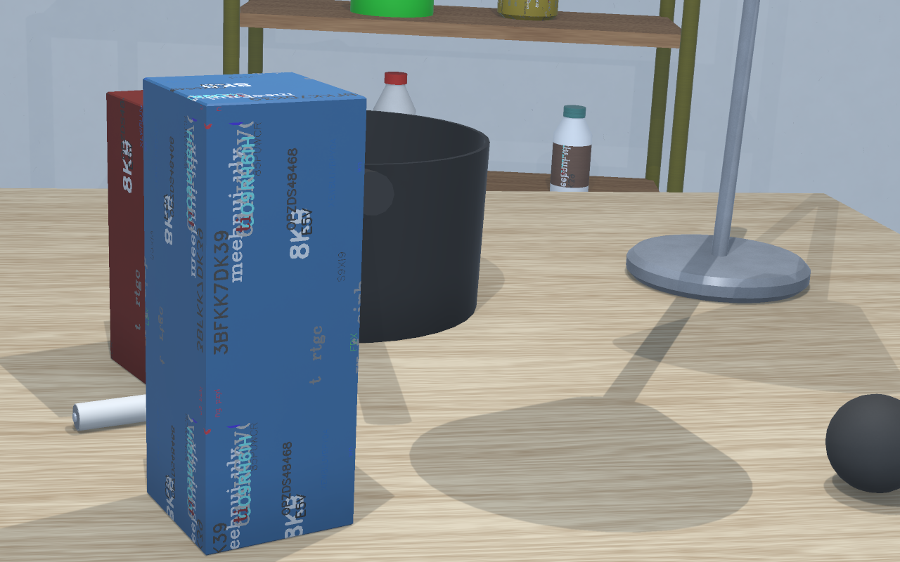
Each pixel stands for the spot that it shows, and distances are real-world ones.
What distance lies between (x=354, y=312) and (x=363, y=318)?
10.91 inches

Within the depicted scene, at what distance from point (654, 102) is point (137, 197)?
1.388 meters

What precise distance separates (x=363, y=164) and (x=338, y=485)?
0.485 feet

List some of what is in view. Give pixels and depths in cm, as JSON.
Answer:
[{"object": "box", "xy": [252, 303], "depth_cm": 62.4}, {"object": "ball", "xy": [866, 442], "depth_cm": 72.1}]

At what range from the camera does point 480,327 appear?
38.39 inches

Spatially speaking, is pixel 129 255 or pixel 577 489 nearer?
pixel 577 489

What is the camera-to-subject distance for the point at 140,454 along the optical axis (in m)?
0.748

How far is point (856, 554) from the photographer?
2.221 feet

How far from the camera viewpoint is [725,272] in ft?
3.502

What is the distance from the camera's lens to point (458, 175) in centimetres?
93.8

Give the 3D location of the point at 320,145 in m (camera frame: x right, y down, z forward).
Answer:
(-0.054, -0.057, 0.621)

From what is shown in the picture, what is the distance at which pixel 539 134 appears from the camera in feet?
11.373

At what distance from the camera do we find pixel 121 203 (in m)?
0.840

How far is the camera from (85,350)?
894 mm

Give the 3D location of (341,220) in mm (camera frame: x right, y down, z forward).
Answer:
(-47, -26, 636)

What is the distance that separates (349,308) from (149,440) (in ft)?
0.402

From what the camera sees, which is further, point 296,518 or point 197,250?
point 296,518

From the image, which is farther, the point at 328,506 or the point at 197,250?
the point at 328,506
